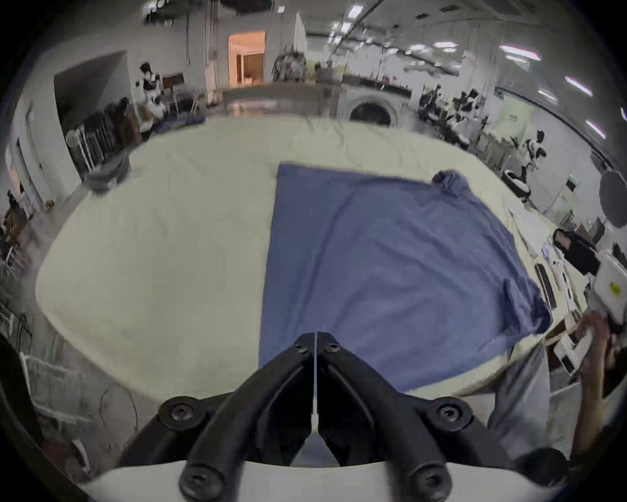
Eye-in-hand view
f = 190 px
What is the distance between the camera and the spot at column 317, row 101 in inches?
Roughly 46.7 inches.
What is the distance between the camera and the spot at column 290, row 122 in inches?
Roughly 28.2 inches.
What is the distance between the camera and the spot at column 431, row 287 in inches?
Roughly 10.7 inches.
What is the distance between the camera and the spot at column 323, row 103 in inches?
Roughly 46.8 inches.
